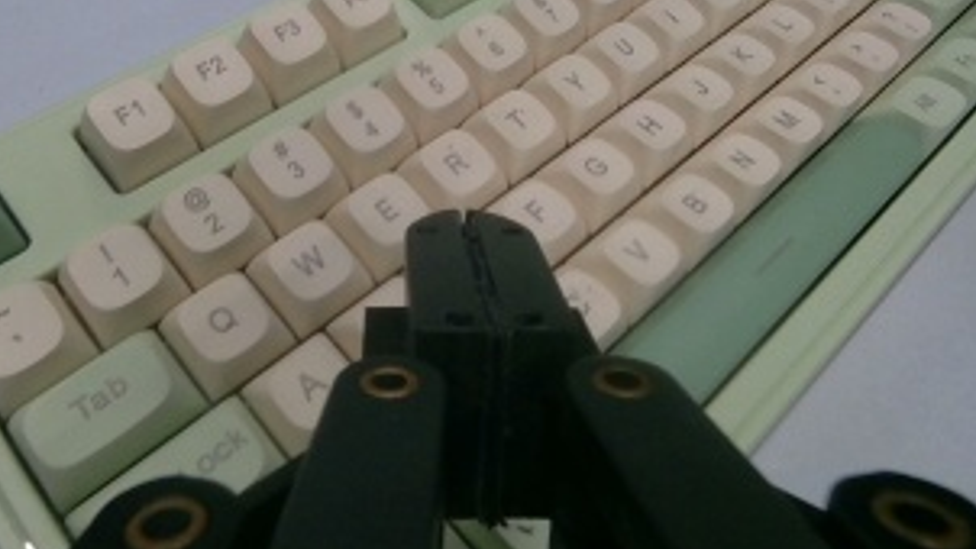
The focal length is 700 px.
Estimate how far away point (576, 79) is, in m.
0.16
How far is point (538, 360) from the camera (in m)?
0.07
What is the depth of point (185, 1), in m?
0.21
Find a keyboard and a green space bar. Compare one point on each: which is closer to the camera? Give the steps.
Keyboard: at (702, 59), depth ≈ 17.2 cm
Green space bar: at (699, 334), depth ≈ 13.1 cm
Depths: 13.1 < 17.2
Closer: green space bar
